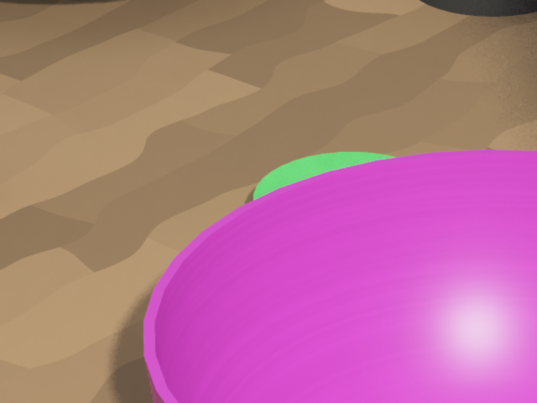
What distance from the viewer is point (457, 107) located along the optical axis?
86.7 cm

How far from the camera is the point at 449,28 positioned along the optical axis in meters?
0.933

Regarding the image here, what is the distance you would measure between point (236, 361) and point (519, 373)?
9.2 cm

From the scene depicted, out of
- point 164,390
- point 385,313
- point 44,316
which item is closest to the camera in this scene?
point 164,390

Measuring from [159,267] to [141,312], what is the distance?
0.030 metres

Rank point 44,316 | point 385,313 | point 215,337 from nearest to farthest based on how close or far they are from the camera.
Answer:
1. point 215,337
2. point 385,313
3. point 44,316

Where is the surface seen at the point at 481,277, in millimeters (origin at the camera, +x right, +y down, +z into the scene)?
(65, 23, 660)

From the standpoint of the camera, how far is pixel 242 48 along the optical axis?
0.923 meters

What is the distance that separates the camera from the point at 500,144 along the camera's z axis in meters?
0.837

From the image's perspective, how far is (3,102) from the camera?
0.884 metres

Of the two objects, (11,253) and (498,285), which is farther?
(11,253)

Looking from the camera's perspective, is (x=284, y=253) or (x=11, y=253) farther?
(x=11, y=253)

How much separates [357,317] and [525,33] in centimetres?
30.6

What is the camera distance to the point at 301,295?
0.644 metres

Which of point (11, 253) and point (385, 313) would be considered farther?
point (11, 253)

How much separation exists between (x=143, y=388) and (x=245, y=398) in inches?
3.19

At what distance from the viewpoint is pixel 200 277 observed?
60.9 cm

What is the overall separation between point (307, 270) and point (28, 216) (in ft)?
0.606

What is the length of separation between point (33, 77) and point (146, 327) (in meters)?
0.351

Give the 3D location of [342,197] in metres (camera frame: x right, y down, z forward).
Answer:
(0.022, -0.001, 0.645)

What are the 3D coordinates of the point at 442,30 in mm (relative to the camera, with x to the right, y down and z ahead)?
(75, -73, 932)

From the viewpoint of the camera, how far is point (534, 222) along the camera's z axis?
655mm

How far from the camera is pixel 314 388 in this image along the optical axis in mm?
641
